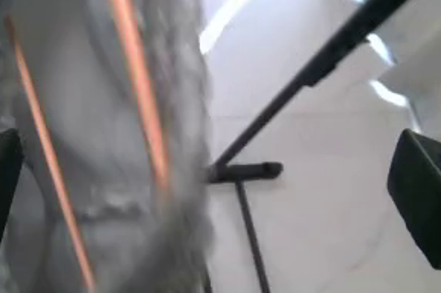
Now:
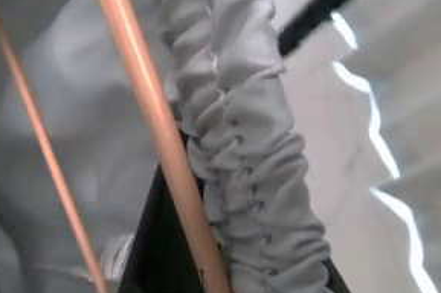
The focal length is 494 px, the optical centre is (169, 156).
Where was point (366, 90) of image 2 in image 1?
[405, 105]
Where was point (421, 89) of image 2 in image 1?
out of view
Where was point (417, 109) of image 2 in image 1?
out of view
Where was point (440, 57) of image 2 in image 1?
out of view
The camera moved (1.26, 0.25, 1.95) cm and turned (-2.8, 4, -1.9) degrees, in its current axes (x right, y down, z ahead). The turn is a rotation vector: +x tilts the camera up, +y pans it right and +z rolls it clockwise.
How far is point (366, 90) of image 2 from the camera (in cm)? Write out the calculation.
Same point in image 1: (405, 105)
Lens distortion: small
With the camera's turn undone = (405, 105) rotated by (2.8, -4, 1.9) degrees = (367, 89)
Parallax in x = 367 − 366 = 1 px, too small to triangulate
Estimated depth ≈ 152.0 cm
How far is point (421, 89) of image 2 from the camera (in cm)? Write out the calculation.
Same point in image 1: out of view, so can't triangulate
Estimated depth ≈ 134.7 cm
